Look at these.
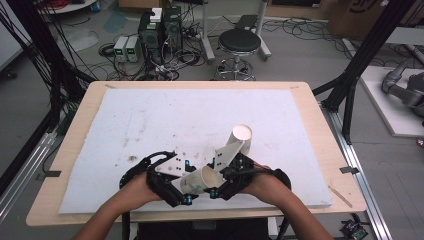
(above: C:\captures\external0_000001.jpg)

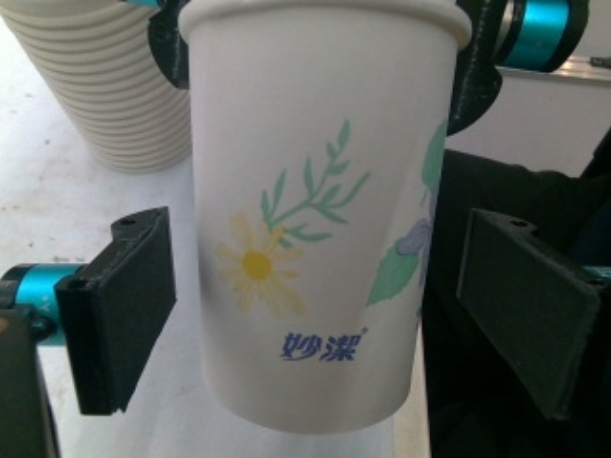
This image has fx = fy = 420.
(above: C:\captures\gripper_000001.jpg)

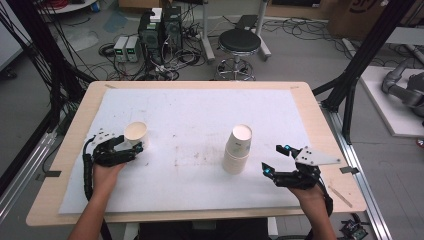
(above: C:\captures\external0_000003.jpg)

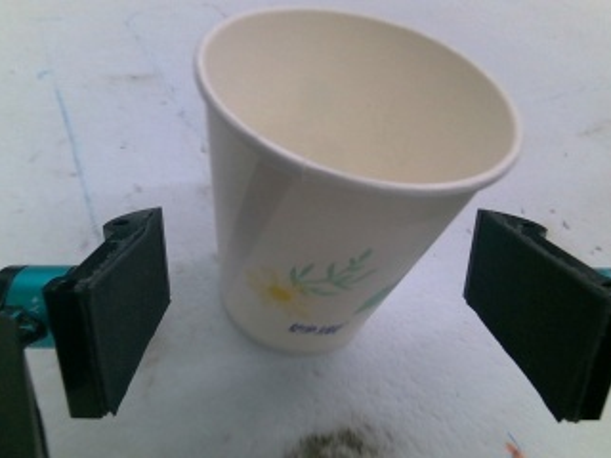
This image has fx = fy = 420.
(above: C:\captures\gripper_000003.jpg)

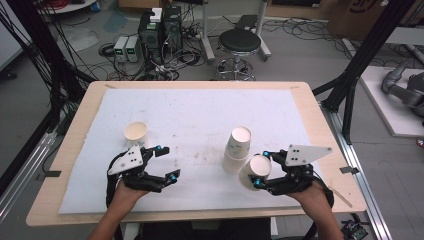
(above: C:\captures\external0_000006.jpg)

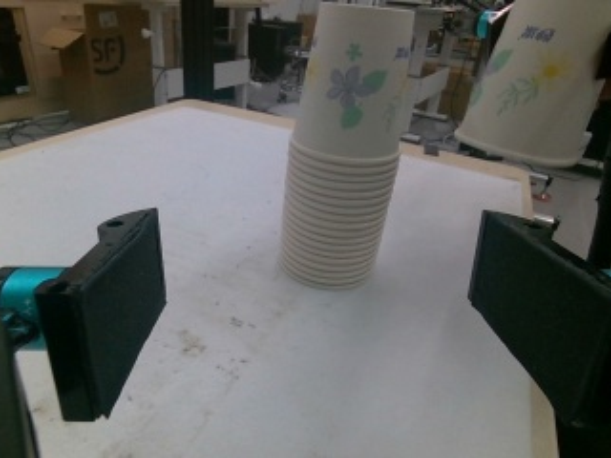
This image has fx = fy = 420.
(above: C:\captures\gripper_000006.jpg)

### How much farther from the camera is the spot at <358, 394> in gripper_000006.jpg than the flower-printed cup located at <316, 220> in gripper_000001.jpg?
14.1 centimeters

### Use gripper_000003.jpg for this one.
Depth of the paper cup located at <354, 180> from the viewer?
7.2 centimeters

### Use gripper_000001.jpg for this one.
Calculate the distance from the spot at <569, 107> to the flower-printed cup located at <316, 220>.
123.8 centimeters

